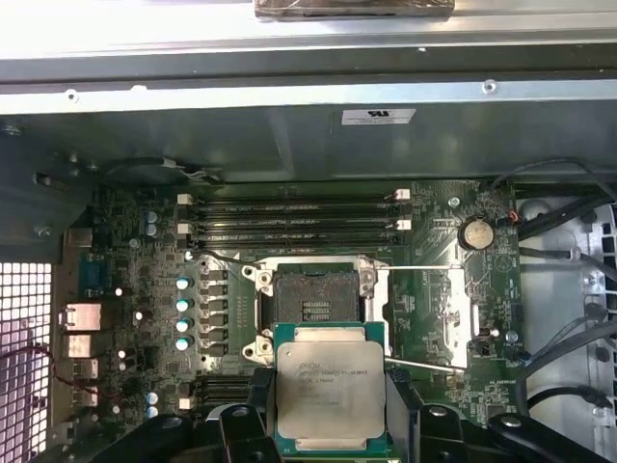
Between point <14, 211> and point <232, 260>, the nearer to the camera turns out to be point <14, 211>.
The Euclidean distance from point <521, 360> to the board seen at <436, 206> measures 11.8 cm.
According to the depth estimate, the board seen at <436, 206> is 27.1 cm from the camera.
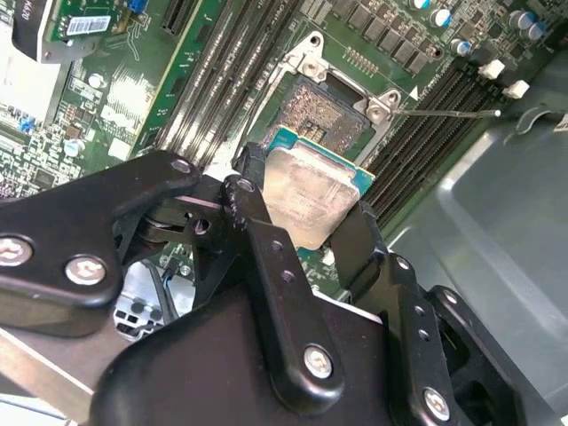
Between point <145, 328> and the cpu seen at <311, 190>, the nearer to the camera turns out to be the cpu seen at <311, 190>.
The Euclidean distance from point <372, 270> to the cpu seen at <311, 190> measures 4.3 cm.
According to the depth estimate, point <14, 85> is 18.8 cm from the camera.
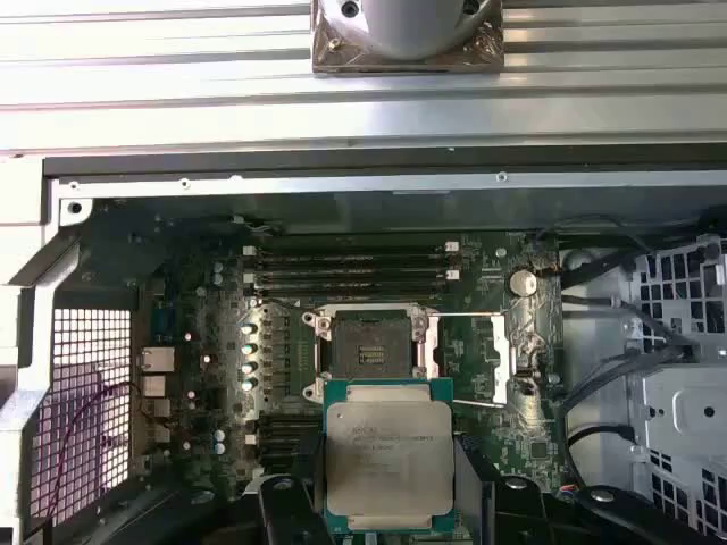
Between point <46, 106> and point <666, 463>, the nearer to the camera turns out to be point <666, 463>.
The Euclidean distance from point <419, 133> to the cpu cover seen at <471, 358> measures 18.2 cm.
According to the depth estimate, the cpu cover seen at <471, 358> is 33.5 cm from the camera.
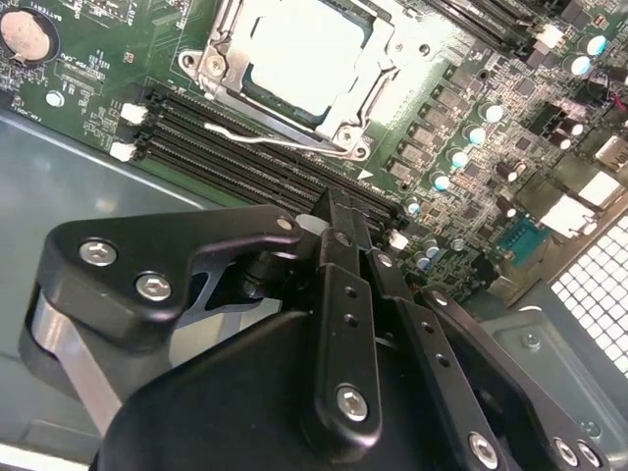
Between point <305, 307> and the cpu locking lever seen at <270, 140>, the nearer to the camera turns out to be point <305, 307>.
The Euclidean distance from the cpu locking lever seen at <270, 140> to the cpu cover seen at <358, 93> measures 4.9 cm.
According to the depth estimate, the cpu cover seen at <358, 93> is 18.3 cm from the camera.
